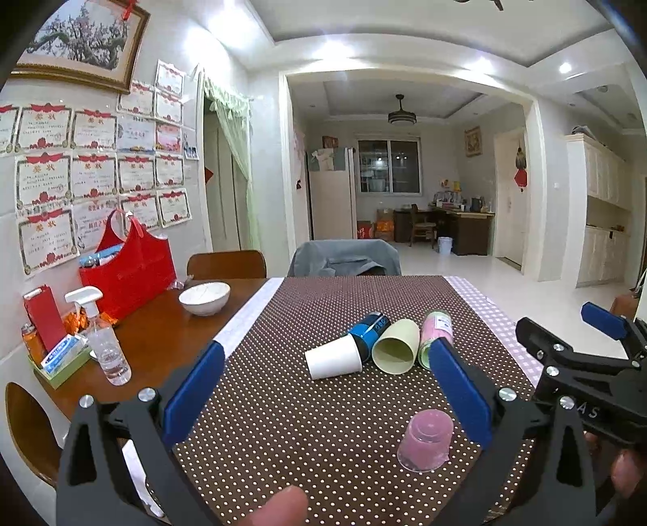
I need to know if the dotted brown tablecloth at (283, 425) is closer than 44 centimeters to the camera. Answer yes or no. yes
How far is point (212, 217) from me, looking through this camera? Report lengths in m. 2.337 meters or so.
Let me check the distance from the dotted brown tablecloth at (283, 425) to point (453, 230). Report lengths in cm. I get 425.3 centimeters.
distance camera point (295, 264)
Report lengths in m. Its depth is about 1.174 meters.
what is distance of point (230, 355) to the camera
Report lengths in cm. Roughly 48.8 centimeters.
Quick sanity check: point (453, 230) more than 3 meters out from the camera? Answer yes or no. yes
